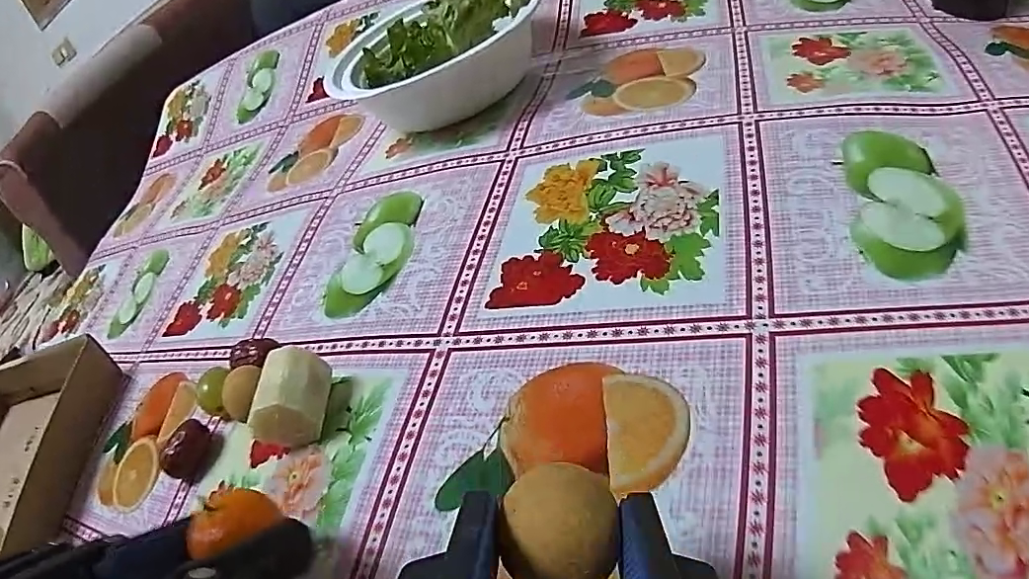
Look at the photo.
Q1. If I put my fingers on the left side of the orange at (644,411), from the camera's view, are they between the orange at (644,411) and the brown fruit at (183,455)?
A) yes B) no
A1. A

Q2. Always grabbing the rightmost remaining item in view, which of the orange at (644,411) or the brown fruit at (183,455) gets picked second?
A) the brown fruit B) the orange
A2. A

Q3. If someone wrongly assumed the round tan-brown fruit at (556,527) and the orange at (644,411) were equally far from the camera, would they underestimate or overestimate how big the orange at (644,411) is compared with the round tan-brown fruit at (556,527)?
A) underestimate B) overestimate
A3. A

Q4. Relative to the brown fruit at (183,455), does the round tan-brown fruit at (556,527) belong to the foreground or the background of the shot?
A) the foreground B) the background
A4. A

